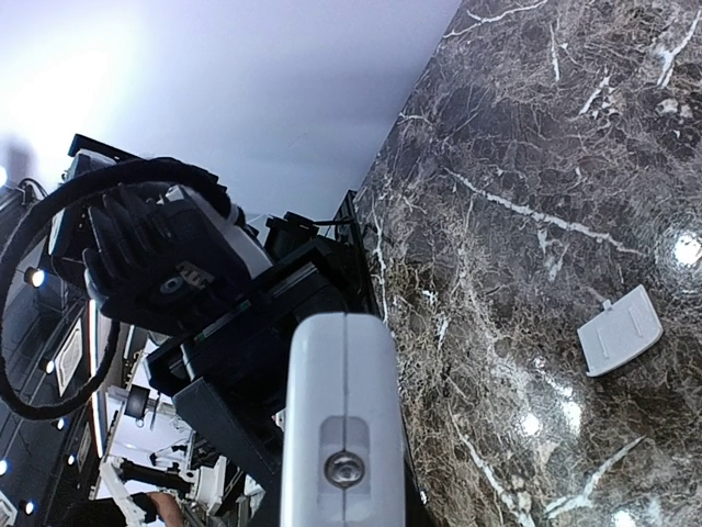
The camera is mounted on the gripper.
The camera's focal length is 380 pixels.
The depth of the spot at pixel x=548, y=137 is 10.3in.
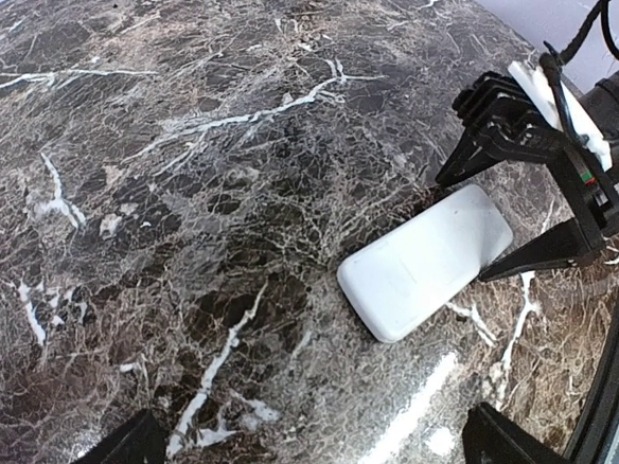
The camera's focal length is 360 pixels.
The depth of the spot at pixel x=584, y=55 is 17.1in.
